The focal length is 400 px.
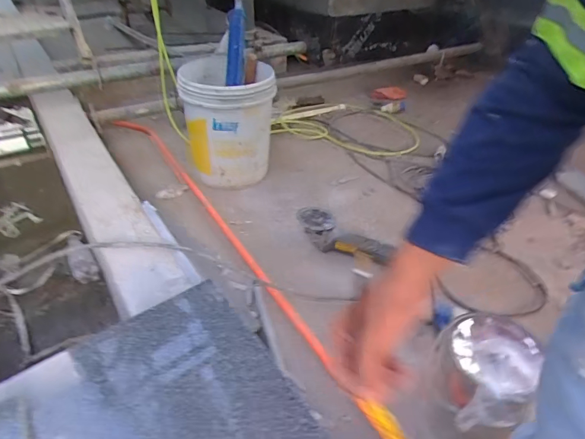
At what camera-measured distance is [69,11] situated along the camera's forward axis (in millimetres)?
1262

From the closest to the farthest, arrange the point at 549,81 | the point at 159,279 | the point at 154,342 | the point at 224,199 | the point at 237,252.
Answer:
the point at 549,81, the point at 154,342, the point at 159,279, the point at 237,252, the point at 224,199

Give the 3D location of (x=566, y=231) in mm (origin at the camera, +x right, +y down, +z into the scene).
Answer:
(854, 36, 1258)

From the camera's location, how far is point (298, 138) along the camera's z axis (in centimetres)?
161.6

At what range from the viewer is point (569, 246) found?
1.183 meters

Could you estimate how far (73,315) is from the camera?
88.5 centimetres

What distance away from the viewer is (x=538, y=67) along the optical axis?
335mm

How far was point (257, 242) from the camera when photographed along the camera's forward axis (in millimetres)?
1106

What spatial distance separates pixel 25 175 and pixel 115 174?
18.78 inches

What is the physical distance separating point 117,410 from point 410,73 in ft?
6.959

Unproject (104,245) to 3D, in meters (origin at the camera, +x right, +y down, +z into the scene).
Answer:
(-0.367, 0.050, 0.786)

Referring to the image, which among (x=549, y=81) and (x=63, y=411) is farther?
(x=63, y=411)

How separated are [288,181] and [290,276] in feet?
1.505

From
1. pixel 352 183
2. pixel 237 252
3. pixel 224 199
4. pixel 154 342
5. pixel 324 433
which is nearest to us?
pixel 324 433

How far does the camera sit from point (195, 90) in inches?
43.09

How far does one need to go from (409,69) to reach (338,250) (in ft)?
4.791

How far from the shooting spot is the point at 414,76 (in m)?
2.212

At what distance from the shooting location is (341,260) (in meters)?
1.087

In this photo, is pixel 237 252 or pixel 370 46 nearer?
pixel 237 252

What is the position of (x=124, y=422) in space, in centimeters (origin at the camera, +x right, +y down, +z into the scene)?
(-19.5, 23.7, 47.0)

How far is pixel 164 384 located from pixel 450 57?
231.4 centimetres

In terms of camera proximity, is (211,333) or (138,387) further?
(211,333)

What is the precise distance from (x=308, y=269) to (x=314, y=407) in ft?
1.217
